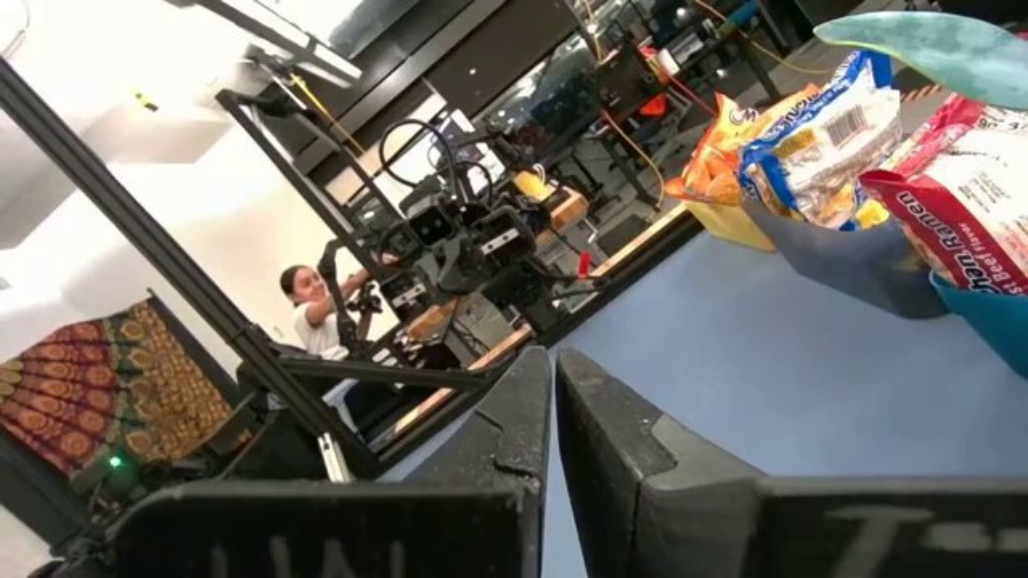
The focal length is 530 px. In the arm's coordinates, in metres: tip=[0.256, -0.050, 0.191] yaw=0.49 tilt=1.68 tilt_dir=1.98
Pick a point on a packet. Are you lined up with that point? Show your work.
Packet: at (951, 190)
Where the gripper would land, going straight down: below the image
Error right in the image ≈ 0.169 m
Error up in the image ≈ 0.136 m
Image right, in the arm's axes = (cos(yaw), sin(yaw)) = (cos(0.49), sin(0.49)) = (0.882, 0.471)
Image up, in the arm's axes = (-sin(yaw), cos(yaw)) = (-0.471, 0.882)
Move = error right × image right + error up × image up = 0.169 × (0.882, 0.471) + 0.136 × (-0.471, 0.882) = (0.085, 0.200) m
Goal = tip + move = (0.256, -0.050) + (0.085, 0.200) = (0.341, 0.150) m
Length of the move = √(0.085² + 0.200²) = 0.217 m
Lined up (within 0.02 m)? 0.217 ≥ 0.02, so no
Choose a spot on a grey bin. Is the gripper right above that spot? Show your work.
Grey bin: at (864, 262)
Where the gripper would land, going straight down: below the image
Error right in the image ≈ 0.168 m
Error up in the image ≈ 0.243 m
Image right, in the arm's axes = (cos(yaw), sin(yaw)) = (cos(0.49), sin(0.49)) = (0.882, 0.471)
Image up, in the arm's axes = (-sin(yaw), cos(yaw)) = (-0.471, 0.882)
Move = error right × image right + error up × image up = 0.168 × (0.882, 0.471) + 0.243 × (-0.471, 0.882) = (0.034, 0.293) m
Goal = tip + move = (0.256, -0.050) + (0.034, 0.293) = (0.290, 0.243) m
Length of the move = √(0.034² + 0.293²) = 0.295 m
Lined up (within 0.02 m)? 0.295 ≥ 0.02, so no
